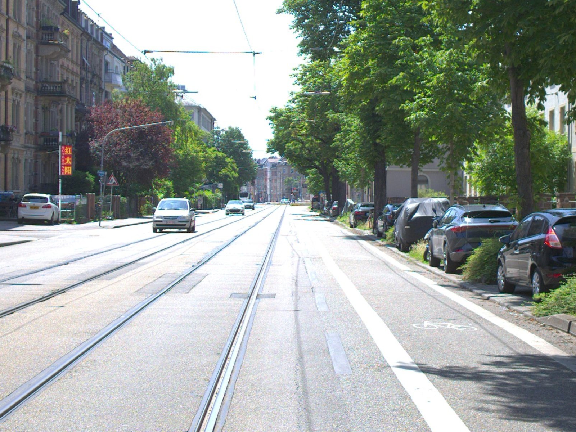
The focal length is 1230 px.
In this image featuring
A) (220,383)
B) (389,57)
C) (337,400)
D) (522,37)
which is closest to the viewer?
(337,400)

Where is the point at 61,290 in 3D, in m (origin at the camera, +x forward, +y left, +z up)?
(19.30, 3.54, -1.16)

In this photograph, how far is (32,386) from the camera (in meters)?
9.69

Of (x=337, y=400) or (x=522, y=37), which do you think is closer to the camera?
(x=337, y=400)

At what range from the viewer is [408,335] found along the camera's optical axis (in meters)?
13.9

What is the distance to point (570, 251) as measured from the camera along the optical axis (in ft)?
60.9

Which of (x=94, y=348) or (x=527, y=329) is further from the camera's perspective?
(x=527, y=329)

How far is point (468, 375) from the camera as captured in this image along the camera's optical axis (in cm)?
1096

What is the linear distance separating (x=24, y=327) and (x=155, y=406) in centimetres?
518

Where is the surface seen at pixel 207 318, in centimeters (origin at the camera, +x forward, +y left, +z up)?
(1518, 99, -126)

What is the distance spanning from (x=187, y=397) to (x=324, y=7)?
44981mm

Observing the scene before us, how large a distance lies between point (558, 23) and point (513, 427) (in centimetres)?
1419

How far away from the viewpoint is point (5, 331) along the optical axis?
1341cm

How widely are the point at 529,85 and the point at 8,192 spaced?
51.6 m

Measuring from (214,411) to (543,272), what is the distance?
11.0m

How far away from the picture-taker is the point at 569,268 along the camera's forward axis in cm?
1852

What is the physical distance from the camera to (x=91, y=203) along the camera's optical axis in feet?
224

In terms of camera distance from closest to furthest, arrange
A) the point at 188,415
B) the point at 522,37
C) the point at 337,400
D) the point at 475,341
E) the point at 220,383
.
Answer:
the point at 188,415 < the point at 337,400 < the point at 220,383 < the point at 475,341 < the point at 522,37

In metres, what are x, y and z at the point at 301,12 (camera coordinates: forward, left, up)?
(54.35, -0.60, 8.93)

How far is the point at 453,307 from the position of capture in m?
18.2

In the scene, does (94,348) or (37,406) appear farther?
(94,348)

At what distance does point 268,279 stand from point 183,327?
357 inches

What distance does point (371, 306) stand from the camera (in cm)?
1755
